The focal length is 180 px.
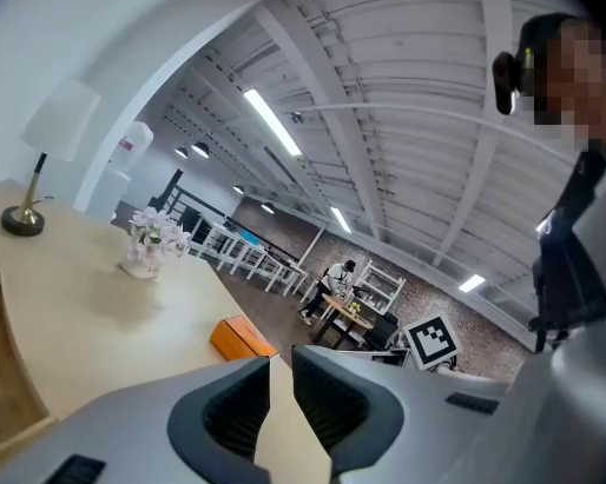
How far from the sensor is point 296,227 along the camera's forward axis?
499.1 cm

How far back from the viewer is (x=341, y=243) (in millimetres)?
5071

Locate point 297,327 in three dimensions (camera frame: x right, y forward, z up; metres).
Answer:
(-0.071, 2.904, -1.513)

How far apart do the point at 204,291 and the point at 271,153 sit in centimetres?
410.5

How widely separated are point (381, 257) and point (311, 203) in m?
2.444

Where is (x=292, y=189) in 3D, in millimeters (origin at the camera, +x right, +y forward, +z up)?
(-261, 4859, 1470)

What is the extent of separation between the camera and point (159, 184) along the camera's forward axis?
13.160ft

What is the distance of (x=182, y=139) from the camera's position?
13.305ft

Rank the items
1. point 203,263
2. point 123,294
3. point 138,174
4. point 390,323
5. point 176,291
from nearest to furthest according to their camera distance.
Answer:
1. point 123,294
2. point 176,291
3. point 203,263
4. point 390,323
5. point 138,174

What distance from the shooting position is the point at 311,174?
4.355 meters

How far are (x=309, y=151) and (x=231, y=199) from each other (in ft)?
8.849

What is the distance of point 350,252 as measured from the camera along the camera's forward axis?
4965 millimetres

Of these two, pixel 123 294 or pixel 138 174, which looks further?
pixel 138 174

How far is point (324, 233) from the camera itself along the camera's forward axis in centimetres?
516.6

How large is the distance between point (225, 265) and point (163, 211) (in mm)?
3486

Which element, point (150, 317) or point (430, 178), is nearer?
point (150, 317)

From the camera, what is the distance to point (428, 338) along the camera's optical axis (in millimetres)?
191

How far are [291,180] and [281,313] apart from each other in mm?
3384

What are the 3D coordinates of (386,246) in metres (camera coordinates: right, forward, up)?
(2.274, 4.721, -0.101)

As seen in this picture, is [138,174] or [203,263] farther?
[138,174]

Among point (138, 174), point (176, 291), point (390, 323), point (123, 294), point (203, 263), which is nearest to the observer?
point (123, 294)

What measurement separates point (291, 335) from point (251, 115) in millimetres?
3850

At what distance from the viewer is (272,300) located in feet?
11.356
